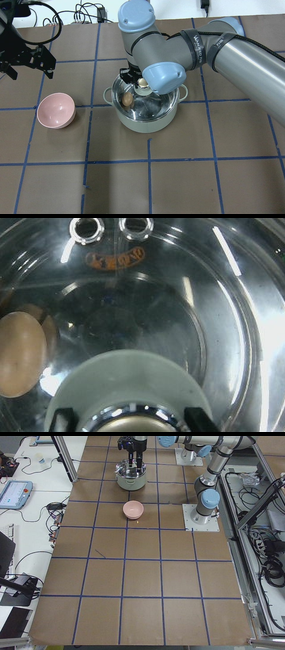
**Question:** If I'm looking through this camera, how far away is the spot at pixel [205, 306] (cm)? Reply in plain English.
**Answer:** The spot at pixel [205, 306] has a depth from the camera of 27.3 cm.

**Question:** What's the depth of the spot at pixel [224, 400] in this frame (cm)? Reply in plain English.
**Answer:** From the lens, the spot at pixel [224, 400] is about 28.2 cm away.

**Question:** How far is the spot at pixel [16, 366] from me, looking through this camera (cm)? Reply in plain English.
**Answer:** From the lens, the spot at pixel [16, 366] is about 23.8 cm away.

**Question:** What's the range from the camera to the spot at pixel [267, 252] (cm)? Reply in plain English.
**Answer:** The spot at pixel [267, 252] has a depth from the camera of 21.3 cm.

